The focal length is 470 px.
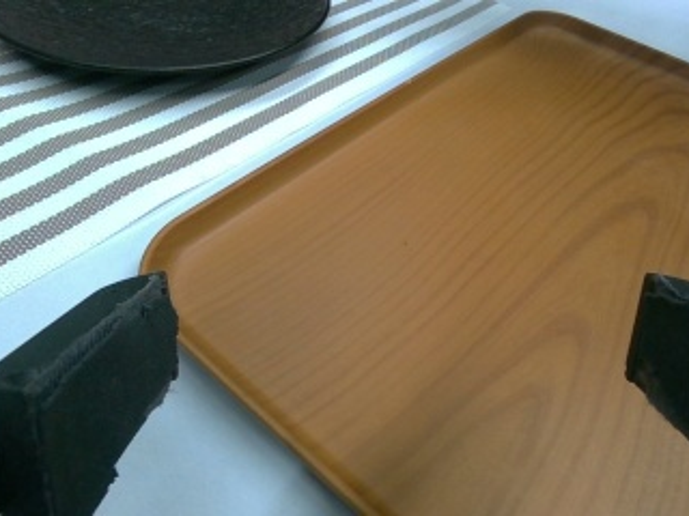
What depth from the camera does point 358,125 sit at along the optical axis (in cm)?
24.6

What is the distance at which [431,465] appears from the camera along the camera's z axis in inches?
5.66

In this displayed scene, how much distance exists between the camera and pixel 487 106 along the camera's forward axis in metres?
0.279

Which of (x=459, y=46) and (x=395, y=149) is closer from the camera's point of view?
(x=395, y=149)

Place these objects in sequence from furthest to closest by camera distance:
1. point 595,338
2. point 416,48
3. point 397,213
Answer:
point 416,48 > point 397,213 > point 595,338

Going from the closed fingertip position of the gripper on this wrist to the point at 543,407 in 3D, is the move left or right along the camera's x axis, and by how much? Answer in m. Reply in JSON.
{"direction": "right", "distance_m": 0.056}

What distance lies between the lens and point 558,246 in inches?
8.26

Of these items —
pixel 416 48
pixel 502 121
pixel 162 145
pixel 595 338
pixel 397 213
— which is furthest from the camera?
pixel 416 48

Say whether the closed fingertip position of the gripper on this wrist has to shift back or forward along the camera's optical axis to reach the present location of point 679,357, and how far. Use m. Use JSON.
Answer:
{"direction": "back", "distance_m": 0.038}

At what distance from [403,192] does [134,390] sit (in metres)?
0.169

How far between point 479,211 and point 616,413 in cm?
10.2

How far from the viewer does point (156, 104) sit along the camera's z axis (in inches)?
10.00

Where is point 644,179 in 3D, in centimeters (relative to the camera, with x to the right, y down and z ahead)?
(16.4, -4.3, 24.8)

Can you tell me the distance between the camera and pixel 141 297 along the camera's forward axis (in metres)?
0.079

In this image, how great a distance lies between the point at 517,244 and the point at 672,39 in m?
0.305

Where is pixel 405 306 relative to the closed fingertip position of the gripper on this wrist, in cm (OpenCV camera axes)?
(1.1, 1.1, 6.8)

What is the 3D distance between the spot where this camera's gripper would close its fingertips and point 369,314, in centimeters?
6.6

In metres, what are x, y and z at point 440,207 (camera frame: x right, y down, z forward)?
(0.045, -0.024, 0.219)

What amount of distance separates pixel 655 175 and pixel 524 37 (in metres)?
0.156

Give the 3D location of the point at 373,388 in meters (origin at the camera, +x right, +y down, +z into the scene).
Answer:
(0.010, 0.044, 0.159)

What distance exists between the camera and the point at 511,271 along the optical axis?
197 millimetres

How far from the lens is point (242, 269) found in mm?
185

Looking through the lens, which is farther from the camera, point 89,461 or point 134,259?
point 134,259

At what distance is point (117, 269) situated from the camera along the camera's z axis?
18.4 centimetres

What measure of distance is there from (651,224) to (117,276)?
24.4cm

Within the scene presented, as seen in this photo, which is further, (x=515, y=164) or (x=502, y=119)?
(x=502, y=119)

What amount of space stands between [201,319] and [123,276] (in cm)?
3.9
